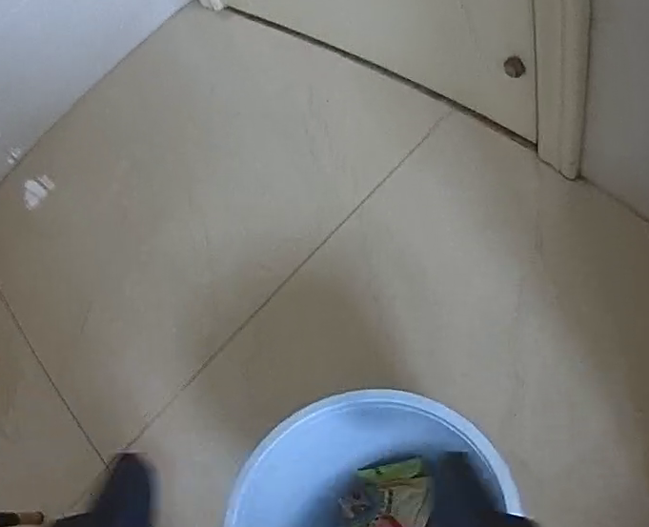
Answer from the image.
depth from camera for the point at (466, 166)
about 0.921 meters
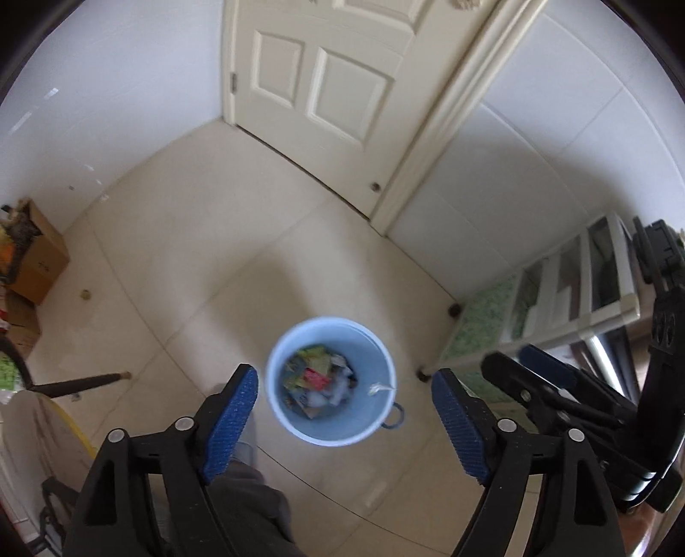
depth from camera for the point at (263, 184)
about 0.920 meters
